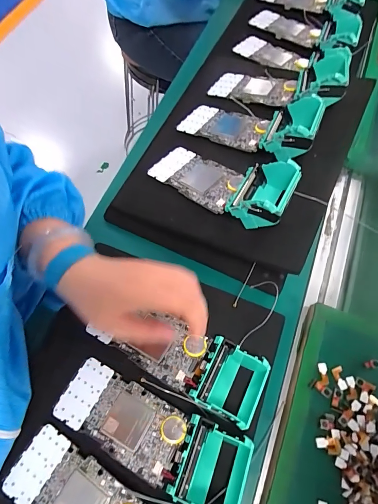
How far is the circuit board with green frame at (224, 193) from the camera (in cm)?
38.6
